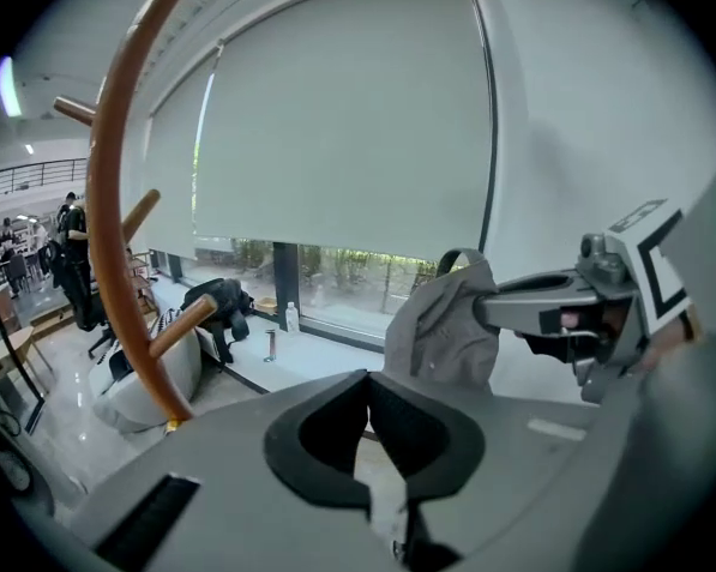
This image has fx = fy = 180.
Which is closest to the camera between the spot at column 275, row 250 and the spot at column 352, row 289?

The spot at column 275, row 250

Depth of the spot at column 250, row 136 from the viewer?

27.2 inches

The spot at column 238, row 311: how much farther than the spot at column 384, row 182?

14.6 inches

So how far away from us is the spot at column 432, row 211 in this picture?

22.7 inches

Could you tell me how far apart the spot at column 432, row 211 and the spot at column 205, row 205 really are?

52.4 inches

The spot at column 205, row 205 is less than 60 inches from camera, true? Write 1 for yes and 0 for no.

1

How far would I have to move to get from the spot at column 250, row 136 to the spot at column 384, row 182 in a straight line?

30.6 inches

